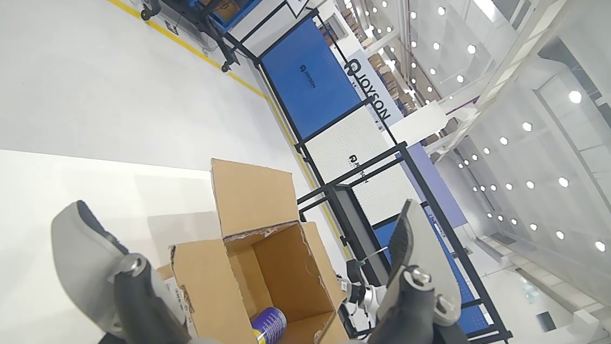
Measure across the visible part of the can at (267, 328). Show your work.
Actual size ≈ 6.5 cm
Opposite edges: (255, 316), (278, 339)
Size in the image = √((278 - 255)² + (339 - 316)²) = 33 px
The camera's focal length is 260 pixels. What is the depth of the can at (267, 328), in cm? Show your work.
Depth = focal length · actual size / size in the image = 260 · 6.5 / 33 = 51.2 cm
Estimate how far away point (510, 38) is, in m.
3.43
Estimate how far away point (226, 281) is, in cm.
34.0
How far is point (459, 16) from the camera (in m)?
3.93
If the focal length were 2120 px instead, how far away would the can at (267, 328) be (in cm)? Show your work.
Depth = focal length · actual size / size in the image = 2120 · 6.5 / 33 = 417.6 cm
